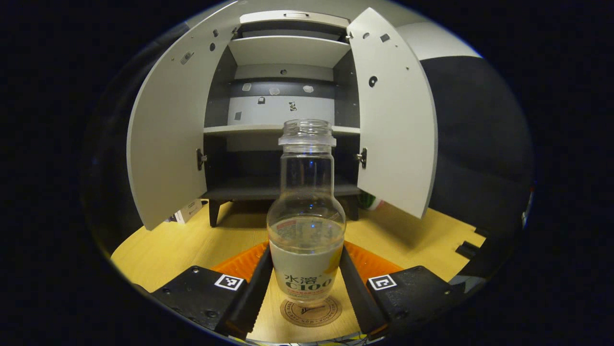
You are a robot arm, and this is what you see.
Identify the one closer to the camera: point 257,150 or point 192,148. point 192,148
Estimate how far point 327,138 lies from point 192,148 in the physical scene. 327 millimetres
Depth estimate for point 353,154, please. 482 millimetres
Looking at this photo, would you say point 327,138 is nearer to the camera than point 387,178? yes
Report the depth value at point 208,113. 362 millimetres
